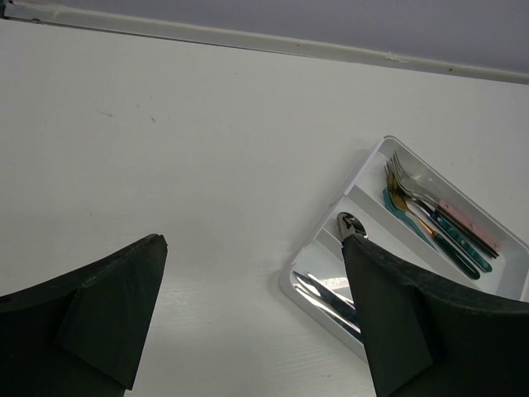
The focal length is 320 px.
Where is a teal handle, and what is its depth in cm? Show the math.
Pixel: (441, 222)
Edges: (433, 212), (490, 271)
Size in the image = √((490 - 433)² + (271 - 212)²) = 82 px
Actual size ≈ 11.5 cm
Distance = focal length × actual size / size in the image = 320 × 11.5 / 82 = 44.9 cm
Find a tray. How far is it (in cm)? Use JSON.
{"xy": [318, 256], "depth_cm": 39.5}
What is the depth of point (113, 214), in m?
0.352
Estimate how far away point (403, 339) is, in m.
0.087
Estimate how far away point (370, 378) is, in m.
0.361
